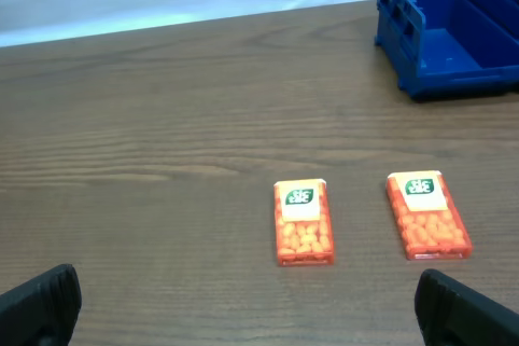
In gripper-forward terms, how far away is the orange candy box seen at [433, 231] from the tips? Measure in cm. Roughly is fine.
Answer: 11 cm
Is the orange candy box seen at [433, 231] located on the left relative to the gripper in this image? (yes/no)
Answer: No
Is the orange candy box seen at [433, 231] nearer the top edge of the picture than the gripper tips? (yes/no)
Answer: Yes
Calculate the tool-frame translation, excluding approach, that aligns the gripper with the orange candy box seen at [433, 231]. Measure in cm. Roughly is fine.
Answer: Right 11 cm / down 6 cm
